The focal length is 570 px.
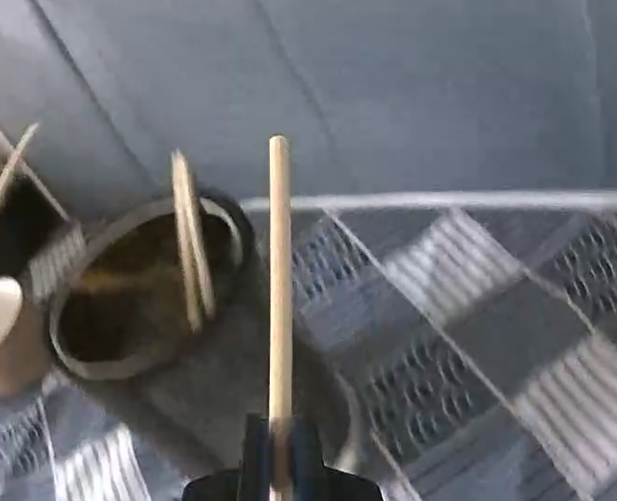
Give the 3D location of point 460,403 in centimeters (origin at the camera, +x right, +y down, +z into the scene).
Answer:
(9.2, 9.0, 32.6)

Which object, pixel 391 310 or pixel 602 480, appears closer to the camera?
pixel 602 480

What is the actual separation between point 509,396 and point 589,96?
19.4cm

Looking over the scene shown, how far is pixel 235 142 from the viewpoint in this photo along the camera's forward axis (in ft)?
1.553

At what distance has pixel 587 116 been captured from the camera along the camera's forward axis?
1.110 ft

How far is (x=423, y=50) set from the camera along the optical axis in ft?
1.144

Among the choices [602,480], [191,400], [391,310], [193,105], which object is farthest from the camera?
[193,105]

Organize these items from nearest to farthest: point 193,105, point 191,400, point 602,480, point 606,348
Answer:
1. point 191,400
2. point 602,480
3. point 606,348
4. point 193,105

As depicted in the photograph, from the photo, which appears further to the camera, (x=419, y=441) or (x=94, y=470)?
(x=94, y=470)

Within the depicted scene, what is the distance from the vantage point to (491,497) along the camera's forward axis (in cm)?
27.8

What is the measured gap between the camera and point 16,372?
0.449m

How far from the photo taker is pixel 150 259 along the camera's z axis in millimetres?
289

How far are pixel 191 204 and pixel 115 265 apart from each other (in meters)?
0.054

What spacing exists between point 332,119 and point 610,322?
9.55 inches

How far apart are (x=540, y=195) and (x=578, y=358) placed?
140 mm

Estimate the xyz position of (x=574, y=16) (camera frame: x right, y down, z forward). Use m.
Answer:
(0.157, -0.138, 0.290)

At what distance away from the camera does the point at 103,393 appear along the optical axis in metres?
0.219

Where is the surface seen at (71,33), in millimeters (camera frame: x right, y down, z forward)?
(-197, -188, 433)

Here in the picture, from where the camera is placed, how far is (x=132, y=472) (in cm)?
36.9

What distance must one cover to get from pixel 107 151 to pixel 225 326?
0.387m

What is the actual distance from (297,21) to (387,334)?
21.8 centimetres

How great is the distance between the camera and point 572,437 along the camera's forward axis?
284mm
